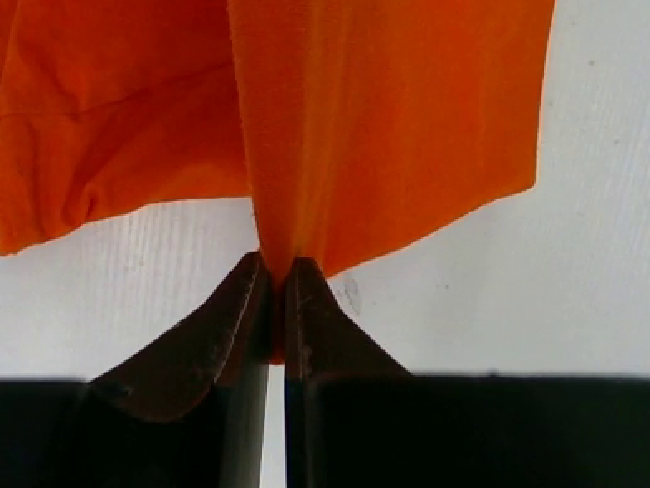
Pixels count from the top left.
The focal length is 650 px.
Query: Tell me: the surface at x=612, y=314 or the surface at x=425, y=485, which is nearer the camera?
Result: The surface at x=425, y=485.
Query: Along the viewing direction, how far away is the surface at x=551, y=118 (inches)?
Result: 11.4 in.
Query: Find the depth of the surface at x=274, y=231. Report lengths in inches.
Result: 5.3 in.
